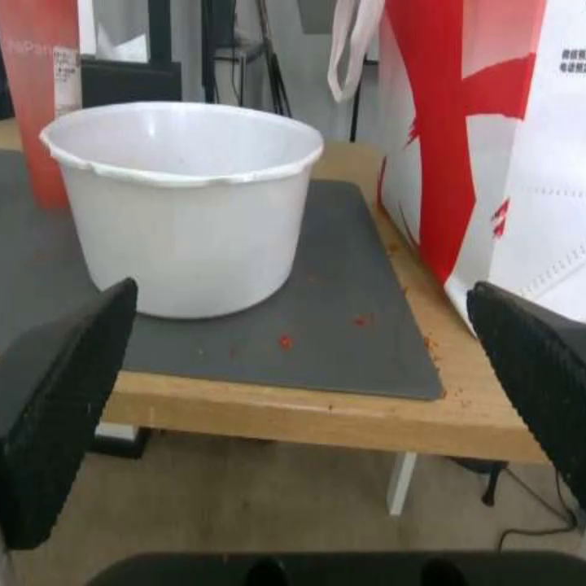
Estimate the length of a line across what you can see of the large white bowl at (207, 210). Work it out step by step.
Real size ≈ 17.7 cm
Edge pixels: (72, 210), (303, 210)
Size in the image = 303 − 72 = 231 px
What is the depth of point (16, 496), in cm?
6.8
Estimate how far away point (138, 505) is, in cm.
117.7
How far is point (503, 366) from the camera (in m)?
0.10
